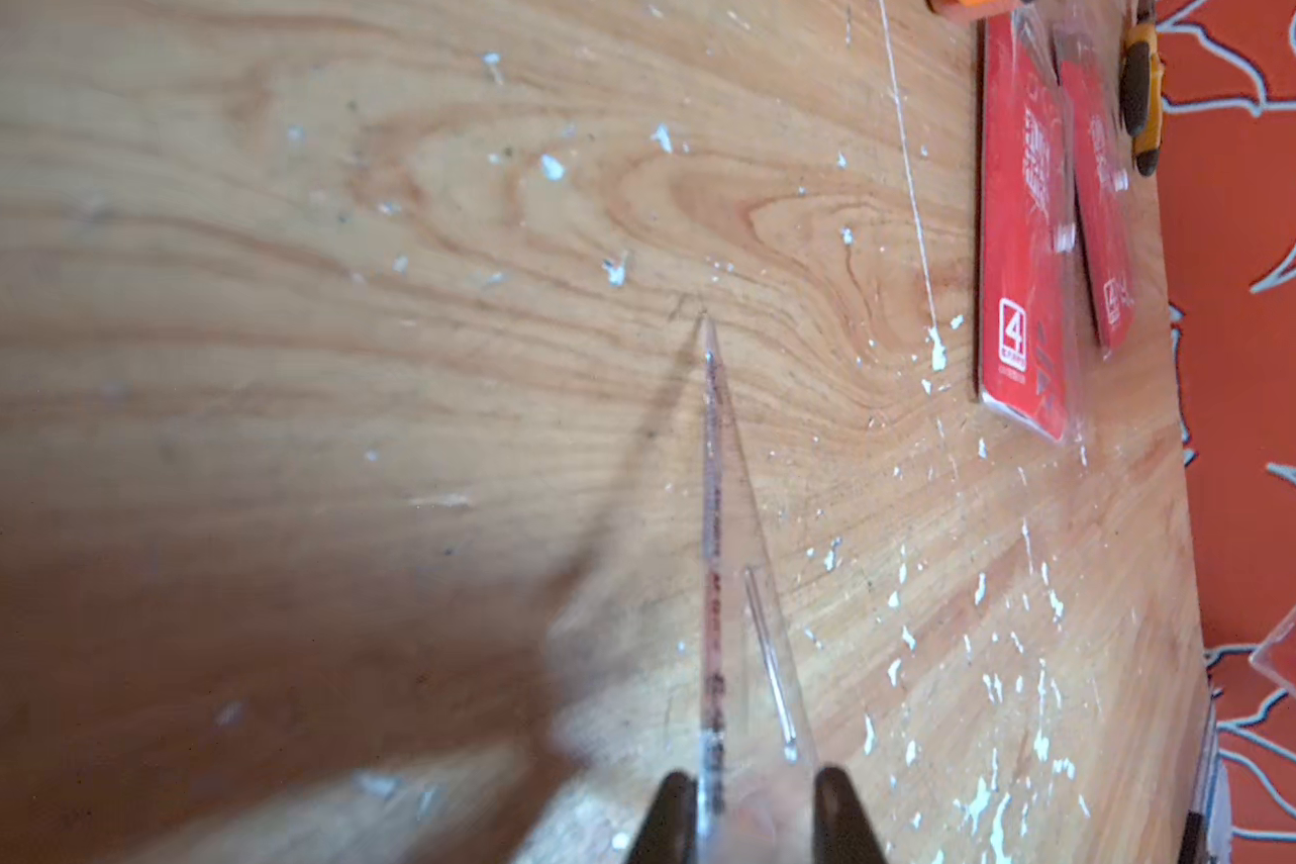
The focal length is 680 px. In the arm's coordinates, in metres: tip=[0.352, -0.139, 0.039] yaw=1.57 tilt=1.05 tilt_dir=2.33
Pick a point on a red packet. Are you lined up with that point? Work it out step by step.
Red packet: pixel (1099, 152)
Going straight down, the gripper lands at: (639, 768)
Offset right in the picture ≈ 0.323 m
Offset up in the picture ≈ 0.237 m
Picture right, in the arm's axes = (cos(yaw), sin(yaw)) = (cos(1.57), sin(1.57)) = (0.001, 1.000)
Picture up, in the arm's axes = (-sin(yaw), cos(yaw)) = (-1.000, 0.001)
Move = offset right * picture right + offset up * picture up = 0.323 * (0.001, 1.000) + 0.237 * (-1.000, 0.001) = (-0.237, 0.323) m
New position = tip + move = (0.352, -0.139) + (-0.237, 0.323) = (0.115, 0.184) m
Distance to move = sqrt((-0.237)^2 + 0.323^2) = 0.401 m
Lined up (within 0.02 m)? 0.401 >= 0.02, so no
